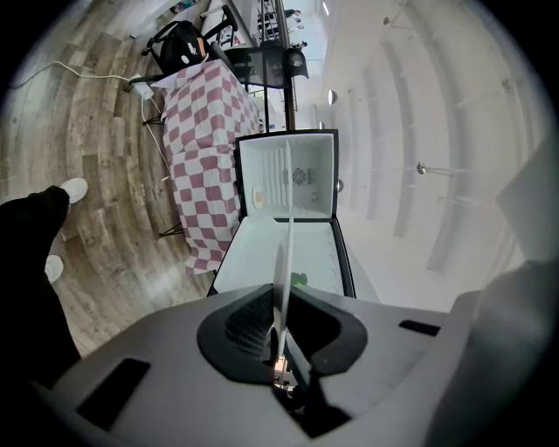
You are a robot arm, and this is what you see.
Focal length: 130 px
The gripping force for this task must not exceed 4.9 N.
Q1. Estimate the distance that separates the surface at <334, 210> and the surface at <327, 229>. Report lengths in centimeters. Leave out the unit.
A1. 11.1

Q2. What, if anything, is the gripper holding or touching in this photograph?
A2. The gripper is holding a thin, white object that is seen edge-on.

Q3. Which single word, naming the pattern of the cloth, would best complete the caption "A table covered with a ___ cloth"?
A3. Checkered

Q4. I need to know: is the surface at <322, 203> over 30 cm from the camera? Write 1 for yes and 0 for no.
A4. 1

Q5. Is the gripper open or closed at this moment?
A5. Nearly closed

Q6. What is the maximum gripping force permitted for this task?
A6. 4.9 N

